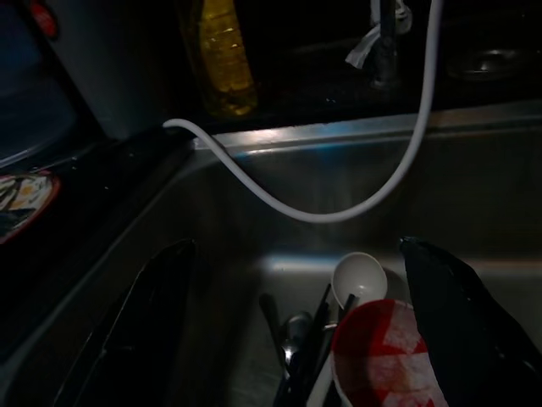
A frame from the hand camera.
The depth at the point at [489, 80] is 371 mm.
The distance from the camera to the point at [229, 271] is 497 mm.
From where the picture was taken, the point at [69, 16] is about 396 mm away.
The camera is separated from the point at [194, 56] by 459 mm.
The estimated distance from the point at [229, 271] to the point at [355, 156] is 241 mm.
